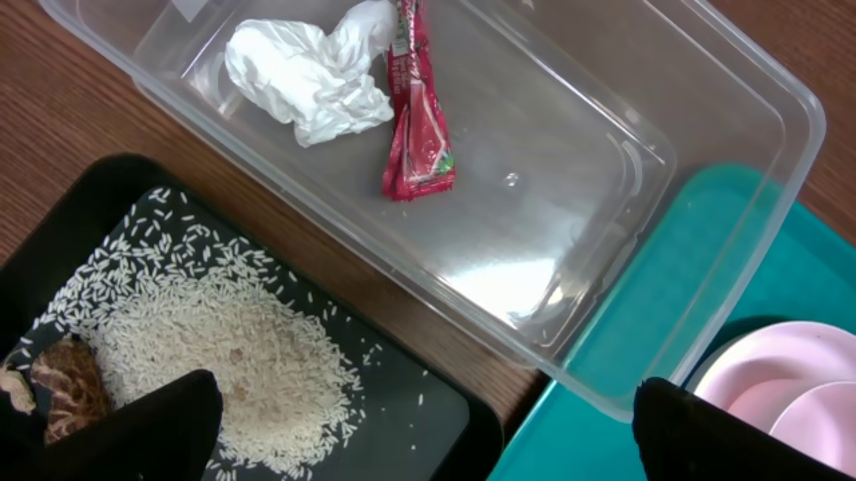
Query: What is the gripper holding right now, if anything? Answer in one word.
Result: Nothing
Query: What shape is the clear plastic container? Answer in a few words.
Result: Rectangular with rounded corners
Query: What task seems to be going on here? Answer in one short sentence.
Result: The gripper seems to be sorting or tidying items into different containers.
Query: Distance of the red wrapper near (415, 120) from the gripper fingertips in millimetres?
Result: 185
